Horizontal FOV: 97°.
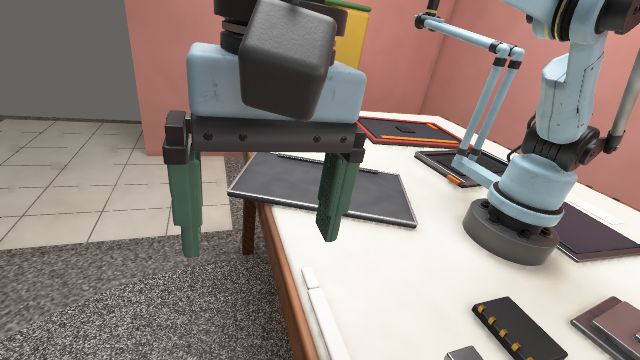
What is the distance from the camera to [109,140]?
2.273 m

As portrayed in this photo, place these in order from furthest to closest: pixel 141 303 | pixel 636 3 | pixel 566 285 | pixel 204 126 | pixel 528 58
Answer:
pixel 528 58, pixel 141 303, pixel 566 285, pixel 636 3, pixel 204 126

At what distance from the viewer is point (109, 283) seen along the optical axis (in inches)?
46.38

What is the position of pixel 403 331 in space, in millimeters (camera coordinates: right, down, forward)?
(106, 192, 362)

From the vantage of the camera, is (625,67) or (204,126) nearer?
(204,126)

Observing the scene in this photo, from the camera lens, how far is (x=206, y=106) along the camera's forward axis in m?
0.142

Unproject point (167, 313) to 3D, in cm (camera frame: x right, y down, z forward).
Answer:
(-59.1, 51.7, 110.5)

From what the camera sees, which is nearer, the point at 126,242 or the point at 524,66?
the point at 126,242

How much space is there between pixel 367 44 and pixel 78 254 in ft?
7.425

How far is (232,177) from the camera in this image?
2077 millimetres

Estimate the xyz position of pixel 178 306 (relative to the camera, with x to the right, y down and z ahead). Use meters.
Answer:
(-0.564, 0.504, 1.137)

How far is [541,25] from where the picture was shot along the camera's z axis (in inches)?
12.62

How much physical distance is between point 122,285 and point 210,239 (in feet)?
1.363

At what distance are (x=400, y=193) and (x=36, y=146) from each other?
8.521 feet

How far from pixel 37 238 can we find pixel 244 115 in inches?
68.79

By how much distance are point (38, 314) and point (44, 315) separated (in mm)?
22

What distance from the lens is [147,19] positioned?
175.0 cm

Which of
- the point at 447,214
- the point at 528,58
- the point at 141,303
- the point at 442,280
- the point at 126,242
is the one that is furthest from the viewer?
the point at 528,58

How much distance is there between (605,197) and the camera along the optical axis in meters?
0.871

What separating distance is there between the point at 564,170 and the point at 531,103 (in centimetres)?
169.2

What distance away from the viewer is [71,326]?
1.008m

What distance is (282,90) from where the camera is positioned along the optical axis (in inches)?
3.16

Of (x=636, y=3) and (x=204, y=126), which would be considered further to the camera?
(x=636, y=3)
